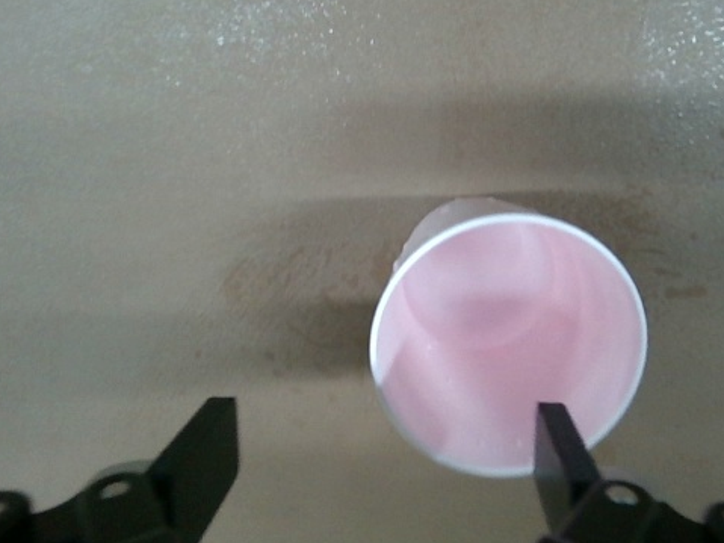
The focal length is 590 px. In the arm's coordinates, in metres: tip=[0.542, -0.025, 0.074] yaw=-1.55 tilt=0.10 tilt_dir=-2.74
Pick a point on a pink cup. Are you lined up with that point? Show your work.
Pink cup: pixel (507, 312)
Spot straight below the gripper: (391, 331)
Offset right in the image ≈ 0.047 m
Offset up in the image ≈ 0.009 m
Image right, in the arm's axes = (cos(yaw), sin(yaw)) = (cos(-1.55), sin(-1.55)) = (0.021, -1.000)
Image up, in the arm's axes = (-sin(yaw), cos(yaw)) = (1.000, 0.021)
Move = offset right × image right + offset up × image up = 0.047 × (0.021, -1.000) + 0.009 × (1.000, 0.021) = (0.010, -0.047) m
Target = tip + move = (0.542, -0.025) + (0.010, -0.047) = (0.552, -0.072) m
Length of the move = √(0.010² + (-0.047)²) = 0.048 m
Lined up (within 0.02 m)? 0.048 ≥ 0.02, so no
